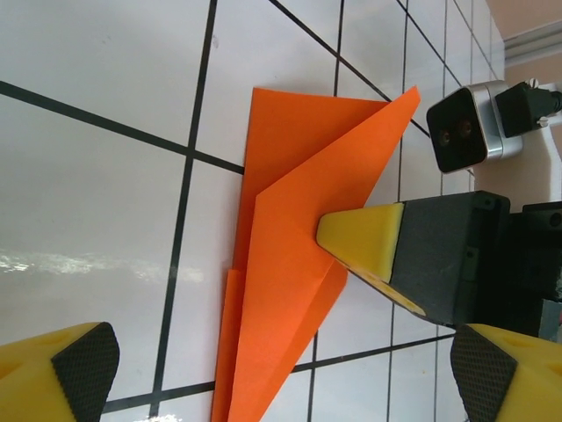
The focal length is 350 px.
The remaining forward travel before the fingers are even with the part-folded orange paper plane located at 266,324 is 6 cm.
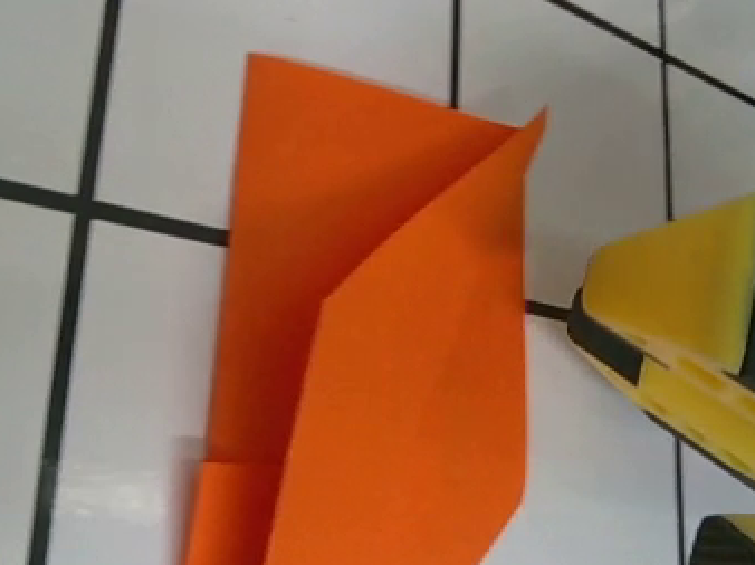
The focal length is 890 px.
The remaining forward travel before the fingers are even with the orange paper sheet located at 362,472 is 8 cm.
